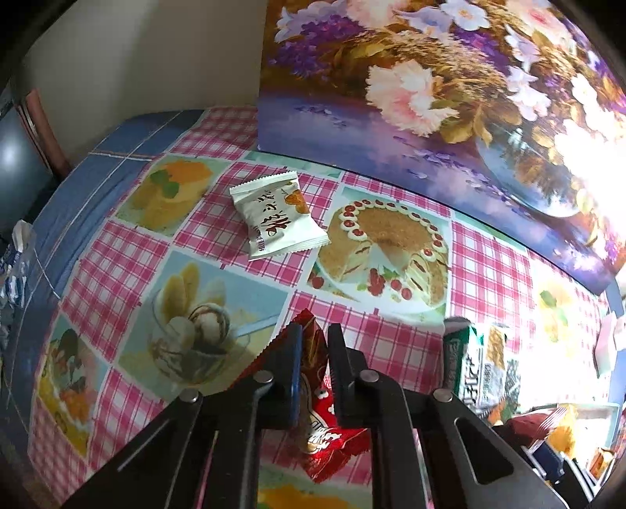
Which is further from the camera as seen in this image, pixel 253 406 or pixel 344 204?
pixel 344 204

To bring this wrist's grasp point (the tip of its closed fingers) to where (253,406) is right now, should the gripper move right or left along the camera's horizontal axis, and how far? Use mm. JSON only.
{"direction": "left", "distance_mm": 18}

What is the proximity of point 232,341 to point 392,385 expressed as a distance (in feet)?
0.394

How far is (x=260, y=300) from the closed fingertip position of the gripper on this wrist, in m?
0.058

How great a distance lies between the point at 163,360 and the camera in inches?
5.77

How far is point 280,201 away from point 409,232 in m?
0.119

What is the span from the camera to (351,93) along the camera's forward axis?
18.1 centimetres

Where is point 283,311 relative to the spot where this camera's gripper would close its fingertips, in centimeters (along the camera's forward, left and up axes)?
(3.9, 2.0, 0.4)

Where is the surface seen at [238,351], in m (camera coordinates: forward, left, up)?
(0.155, 0.051, -0.057)

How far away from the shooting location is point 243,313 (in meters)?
0.168

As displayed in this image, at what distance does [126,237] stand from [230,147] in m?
0.167

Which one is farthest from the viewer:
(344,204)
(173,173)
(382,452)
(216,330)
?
(173,173)

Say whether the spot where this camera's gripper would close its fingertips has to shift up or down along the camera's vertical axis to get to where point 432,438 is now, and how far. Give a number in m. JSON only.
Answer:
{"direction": "down", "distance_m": 0.020}

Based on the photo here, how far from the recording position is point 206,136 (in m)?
0.280

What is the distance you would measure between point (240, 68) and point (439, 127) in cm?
30.3

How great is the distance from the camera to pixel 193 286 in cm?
17.6

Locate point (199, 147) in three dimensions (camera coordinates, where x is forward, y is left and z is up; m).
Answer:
(0.268, 0.152, 0.163)

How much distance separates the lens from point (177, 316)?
0.163m

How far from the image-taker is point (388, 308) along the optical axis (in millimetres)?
172

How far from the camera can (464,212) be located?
220 millimetres

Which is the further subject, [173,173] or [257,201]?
[173,173]

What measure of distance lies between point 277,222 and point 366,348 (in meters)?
0.113

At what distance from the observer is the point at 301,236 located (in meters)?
0.180

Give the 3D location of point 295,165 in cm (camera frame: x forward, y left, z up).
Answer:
(24.6, 1.8, 11.2)

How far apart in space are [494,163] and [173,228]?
323 mm

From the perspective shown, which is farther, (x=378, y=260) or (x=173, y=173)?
(x=173, y=173)

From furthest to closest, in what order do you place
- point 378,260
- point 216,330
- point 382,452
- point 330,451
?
point 378,260 > point 216,330 > point 330,451 > point 382,452
